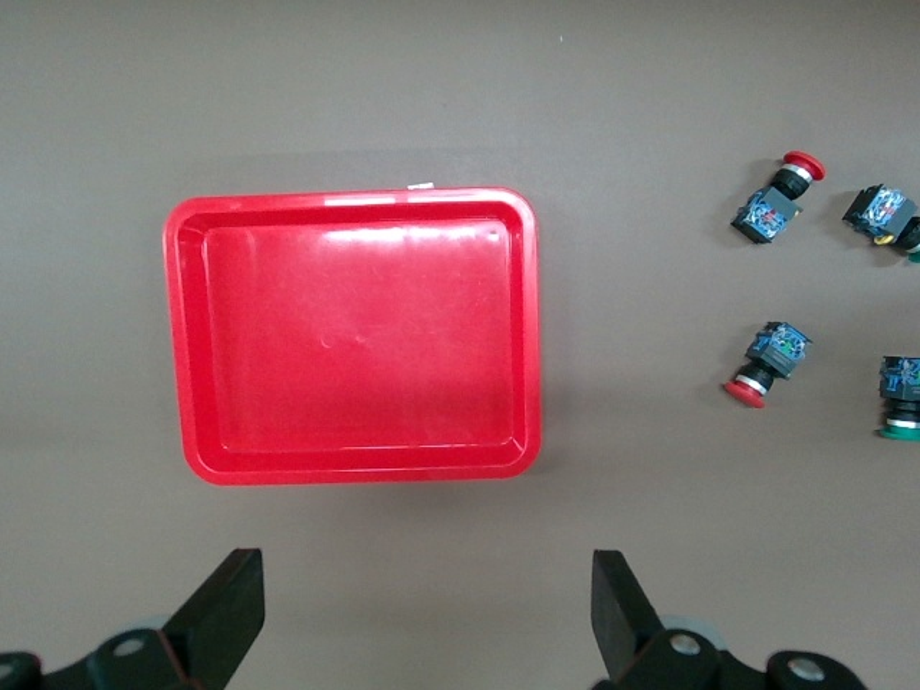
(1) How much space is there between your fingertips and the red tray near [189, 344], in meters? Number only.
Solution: 0.419
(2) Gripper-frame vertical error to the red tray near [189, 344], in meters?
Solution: 0.039 up
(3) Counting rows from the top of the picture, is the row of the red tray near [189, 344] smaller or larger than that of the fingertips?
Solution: smaller
